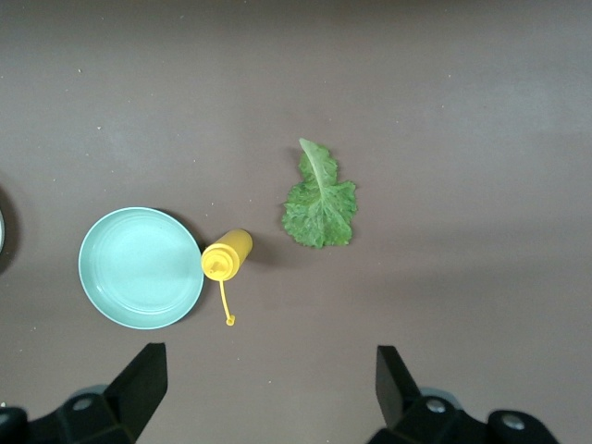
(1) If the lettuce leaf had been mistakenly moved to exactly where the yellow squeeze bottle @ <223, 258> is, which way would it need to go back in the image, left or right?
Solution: right
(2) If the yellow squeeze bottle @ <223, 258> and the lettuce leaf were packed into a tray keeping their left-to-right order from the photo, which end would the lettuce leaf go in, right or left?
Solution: right
